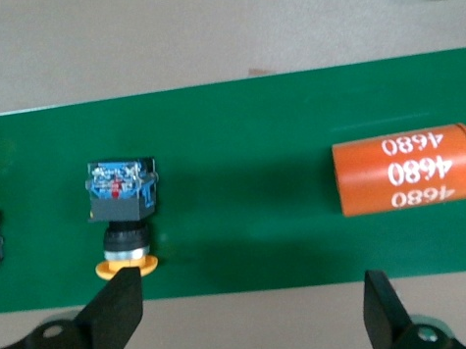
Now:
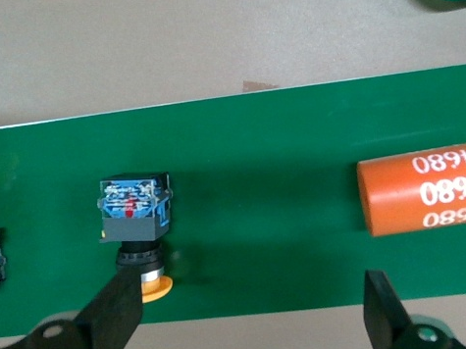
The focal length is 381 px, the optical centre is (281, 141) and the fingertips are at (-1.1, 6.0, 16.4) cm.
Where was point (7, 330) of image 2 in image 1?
[4, 307]
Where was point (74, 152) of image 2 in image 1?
[67, 137]
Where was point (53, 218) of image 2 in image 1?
[46, 200]
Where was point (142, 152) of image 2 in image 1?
[133, 137]
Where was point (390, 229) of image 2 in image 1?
[361, 209]
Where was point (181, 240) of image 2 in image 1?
[167, 222]
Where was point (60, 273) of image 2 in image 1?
[53, 252]
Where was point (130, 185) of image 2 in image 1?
[116, 168]
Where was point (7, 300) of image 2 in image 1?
[4, 278]
